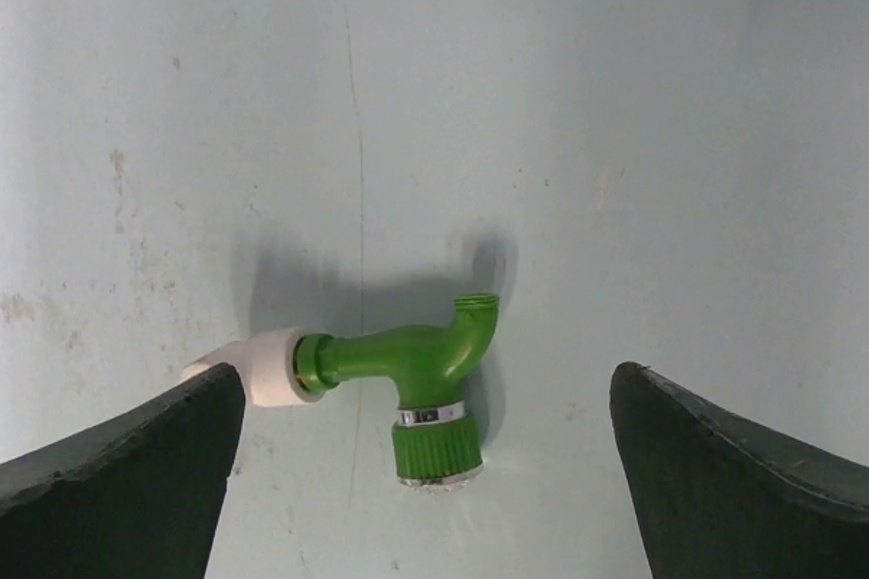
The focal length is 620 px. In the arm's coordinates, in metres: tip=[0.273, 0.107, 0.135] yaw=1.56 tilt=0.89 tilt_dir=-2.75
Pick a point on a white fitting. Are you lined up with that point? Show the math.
White fitting: at (257, 355)
Where the gripper would land if it went straight down: (560, 320)
Offset right in the picture ≈ -0.131 m
Offset up in the picture ≈ -0.017 m
Picture right, in the arm's axes = (cos(yaw), sin(yaw)) = (cos(1.56), sin(1.56)) = (0.011, 1.000)
Picture up, in the arm's axes = (-sin(yaw), cos(yaw)) = (-1.000, 0.011)
Move = offset right × picture right + offset up × picture up = -0.131 × (0.011, 1.000) + (-0.017) × (-1.000, 0.011) = (0.016, -0.131) m
New position = tip + move = (0.273, 0.107) + (0.016, -0.131) = (0.289, -0.024) m
Distance to move = √(0.016² + (-0.131)²) = 0.132 m
Lined up (within 0.02 m)? 0.132 ≥ 0.02, so no
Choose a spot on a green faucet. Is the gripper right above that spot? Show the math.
Green faucet: at (423, 355)
Where the gripper would land if it went straight down: (560, 320)
Offset right in the picture ≈ -0.051 m
Offset up in the picture ≈ -0.015 m
Picture right, in the arm's axes = (cos(yaw), sin(yaw)) = (cos(1.56), sin(1.56)) = (0.011, 1.000)
Picture up, in the arm's axes = (-sin(yaw), cos(yaw)) = (-1.000, 0.011)
Move = offset right × picture right + offset up × picture up = -0.051 × (0.011, 1.000) + (-0.015) × (-1.000, 0.011) = (0.014, -0.051) m
New position = tip + move = (0.273, 0.107) + (0.014, -0.051) = (0.287, 0.056) m
Distance to move = √(0.014² + (-0.051)²) = 0.053 m
Lined up (within 0.02 m)? 0.053 ≥ 0.02, so no
